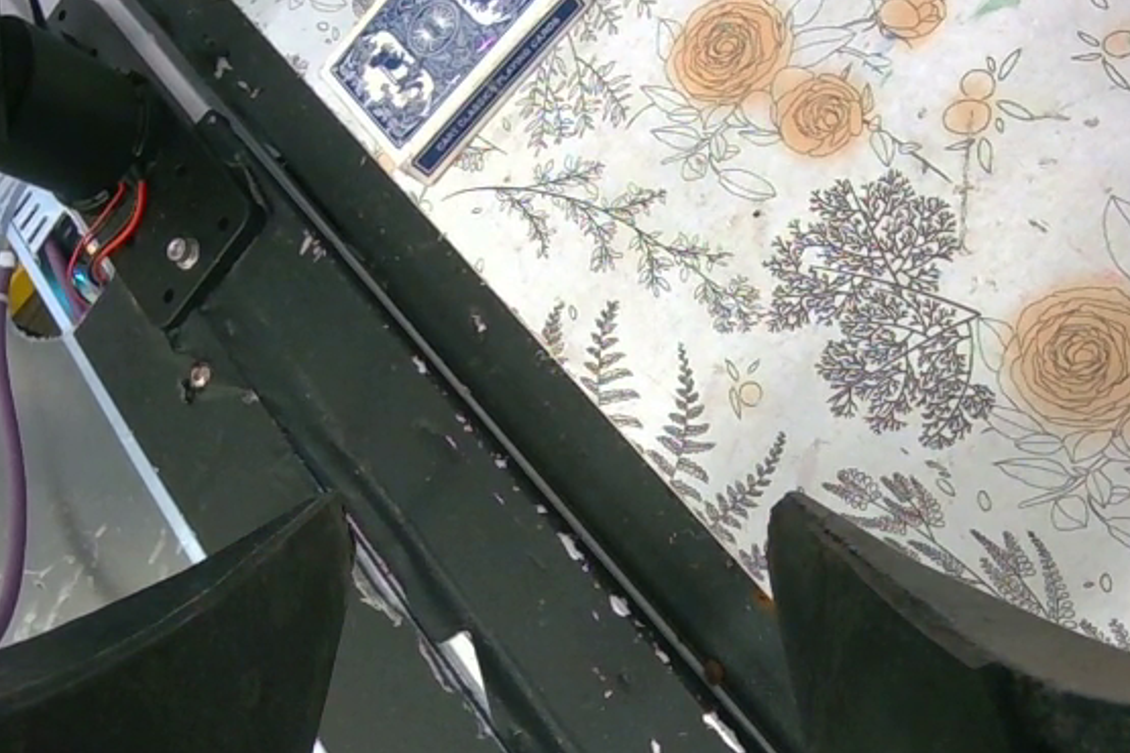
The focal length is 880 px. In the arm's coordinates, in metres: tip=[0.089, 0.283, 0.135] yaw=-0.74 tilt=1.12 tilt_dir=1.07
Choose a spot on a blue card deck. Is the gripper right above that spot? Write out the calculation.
Blue card deck: pixel (479, 7)
Spot straight below the gripper: (754, 539)
Error right in the picture: about -0.085 m
Error up in the picture: about 0.189 m
Picture right, in the arm's axes = (cos(yaw), sin(yaw)) = (cos(-0.74), sin(-0.74)) = (0.738, -0.674)
Picture up, in the arm's axes = (-sin(yaw), cos(yaw)) = (0.674, 0.738)
Move = error right * picture right + error up * picture up = -0.085 * (0.738, -0.674) + 0.189 * (0.674, 0.738) = (0.065, 0.197) m
New position = tip + move = (0.089, 0.283) + (0.065, 0.197) = (0.154, 0.480) m
Length of the move = sqrt(0.065^2 + 0.197^2) = 0.207 m
Lined up (within 0.02 m)? 0.207 >= 0.02, so no
